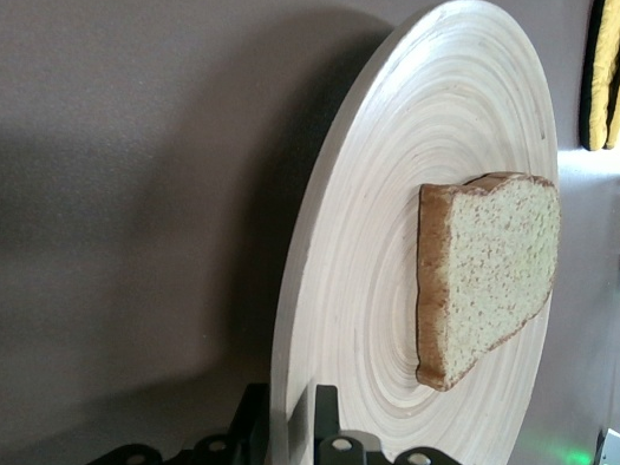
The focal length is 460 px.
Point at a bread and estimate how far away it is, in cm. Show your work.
Pixel: (488, 230)
Edge pixels: (488, 175), (488, 351)
Size in pixels = 351 − 175 = 176 px
Real size ≈ 11.0 cm
Depth = focal length × real size ÷ size in pixels = 460 × 11.0 ÷ 176 = 28.8 cm
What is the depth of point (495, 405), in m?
0.33
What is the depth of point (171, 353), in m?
0.15
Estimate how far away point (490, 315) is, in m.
0.29
